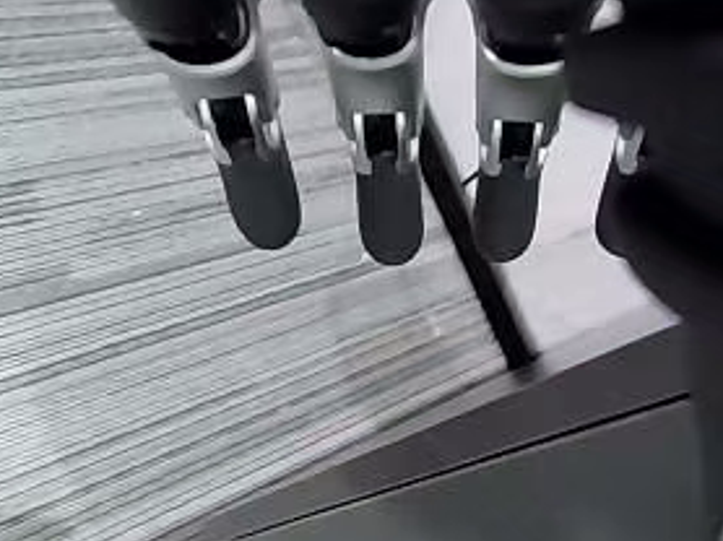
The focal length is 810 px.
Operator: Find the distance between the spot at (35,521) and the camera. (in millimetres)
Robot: The spot at (35,521) is at a depth of 633 millimetres.
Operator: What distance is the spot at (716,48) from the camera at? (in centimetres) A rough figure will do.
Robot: The distance from the camera to the spot at (716,48) is 6 centimetres.
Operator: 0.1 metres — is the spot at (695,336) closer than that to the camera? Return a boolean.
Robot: True
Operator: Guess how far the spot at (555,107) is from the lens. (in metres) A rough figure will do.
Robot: Measured from the camera, the spot at (555,107) is 0.17 metres away.
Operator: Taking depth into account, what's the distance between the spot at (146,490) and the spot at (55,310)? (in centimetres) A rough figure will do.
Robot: The spot at (146,490) and the spot at (55,310) sit about 16 centimetres from each other.
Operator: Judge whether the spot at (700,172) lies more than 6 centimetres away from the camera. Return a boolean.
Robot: True
